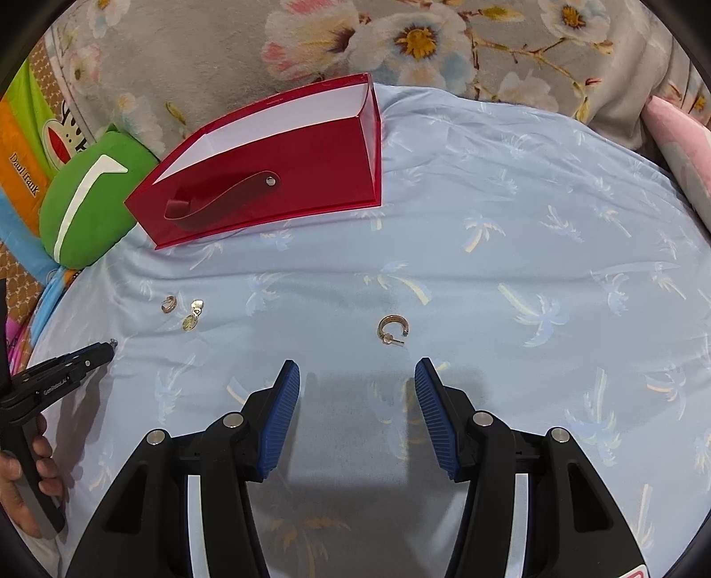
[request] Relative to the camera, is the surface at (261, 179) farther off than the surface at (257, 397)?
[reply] Yes.
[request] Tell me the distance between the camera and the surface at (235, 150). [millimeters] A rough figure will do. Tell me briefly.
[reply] The surface at (235, 150) sits about 210mm away.
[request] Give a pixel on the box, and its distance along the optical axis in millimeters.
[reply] (285, 178), 238mm
